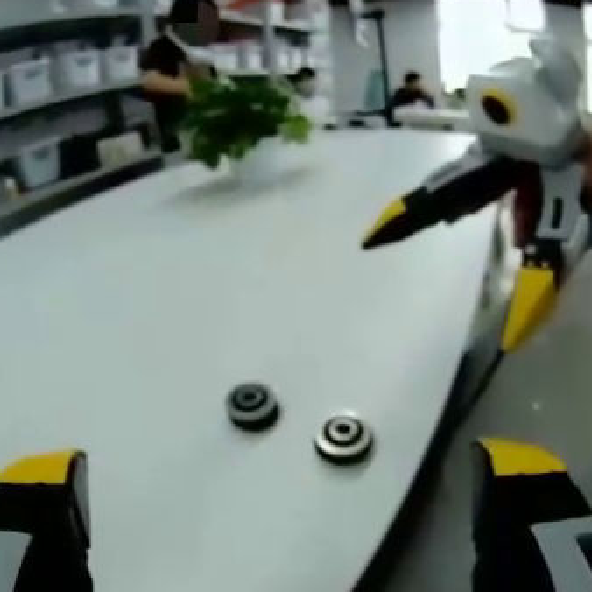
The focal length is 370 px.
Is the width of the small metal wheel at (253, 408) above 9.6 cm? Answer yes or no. no
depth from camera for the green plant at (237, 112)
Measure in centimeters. It's roughly 79.9 cm from the lens.
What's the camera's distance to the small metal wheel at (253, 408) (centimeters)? I'd say 28.0 cm.
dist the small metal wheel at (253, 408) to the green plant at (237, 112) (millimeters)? ~715 mm
